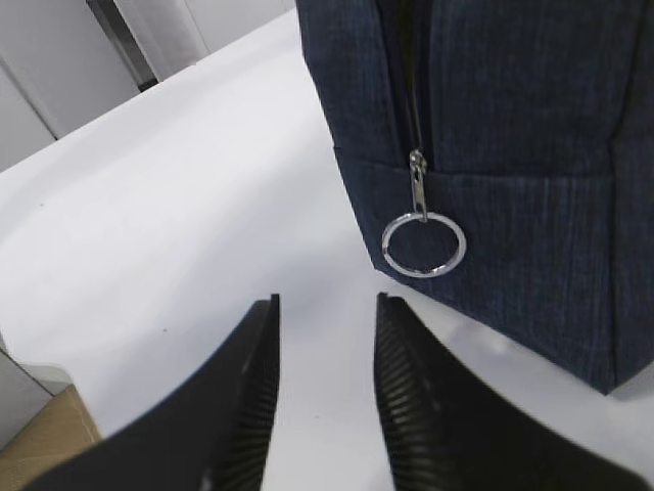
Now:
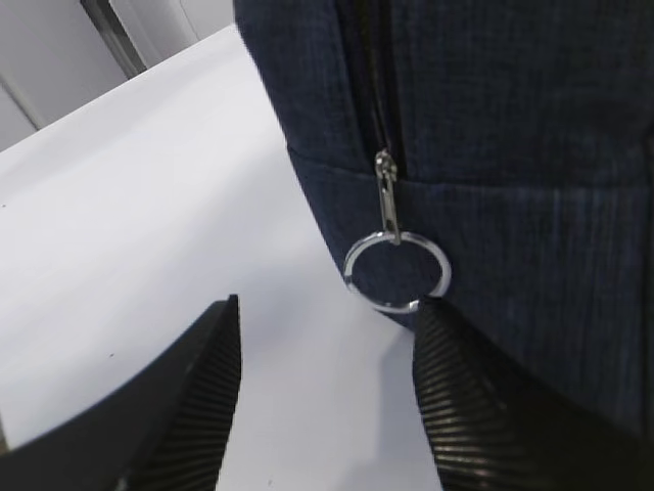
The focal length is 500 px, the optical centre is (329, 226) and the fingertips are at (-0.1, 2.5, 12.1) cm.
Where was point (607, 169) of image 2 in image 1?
[582, 163]
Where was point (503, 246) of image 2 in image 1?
[506, 222]
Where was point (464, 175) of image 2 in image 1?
[478, 168]
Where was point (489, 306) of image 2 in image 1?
[495, 269]
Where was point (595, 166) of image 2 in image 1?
[573, 161]
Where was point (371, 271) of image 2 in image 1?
[403, 244]
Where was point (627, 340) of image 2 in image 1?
[599, 289]
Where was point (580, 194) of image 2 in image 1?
[563, 182]
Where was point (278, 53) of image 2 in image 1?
[336, 78]
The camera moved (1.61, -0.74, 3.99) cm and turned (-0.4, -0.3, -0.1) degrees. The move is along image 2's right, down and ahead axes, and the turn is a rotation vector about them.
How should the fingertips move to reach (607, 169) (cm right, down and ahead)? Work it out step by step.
Same point in image 1: (582, 163)
Lens distortion: small
Without the rotation = (582, 163) rotated by (0.4, 0.3, 0.1) degrees = (586, 160)
Disparity in x = 586 - 607 = -21 px
Pixels from centre = 586 - 329 = 257 px
Depth = (focal length * move right - pixels from centre * move ahead) / disparity = (500 * 1.61 - 257 * 3.99) / (-21) = (805 - 1025.43) / (-21) = -220.43 / (-21) = 10.5 cm
Right of the camera = (x - centre x) * depth / focal length = (607 - 329) * 10.5 / 500 = 5.8 cm
Down from the camera = (y - centre y) * depth / focal length = (169 - 226) * 10.5 / 500 = -1.2 cm
Offset = (right, down, depth) - fingertips = (5.8, -1.2, 10.5) - (-0.1, 2.5, 12.1) = (5.9, -3.7, -1.6) cm
Between the fingers? no
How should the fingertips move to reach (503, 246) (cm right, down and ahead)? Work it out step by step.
Same point in image 1: (506, 222)
Lens distortion: small
Without the rotation = (506, 222) rotated by (0.4, 0.3, 0.1) degrees = (509, 219)
Disparity in y = 219 - 246 = -27 px
Pixels from centre = 219 - 226 = -7 px
Depth = (focal length * move down - pixels from centre * move ahead) / disparity = (500 * (-0.74) - (-7) * 3.99) / (-27) = (-370 - (-27.93)) / (-27) = -342.07 / (-27) = 12.7 cm
Right of the camera = (x - centre x) * depth / focal length = (503 - 329) * 12.7 / 500 = 4.4 cm
Down from the camera = (y - centre y) * depth / focal length = (246 - 226) * 12.7 / 500 = 0.5 cm
Offset = (right, down, depth) - fingertips = (4.4, 0.5, 12.7) - (-0.1, 2.5, 12.1) = (4.5, -2.0, 0.6) cm
Between the fingers? maybe
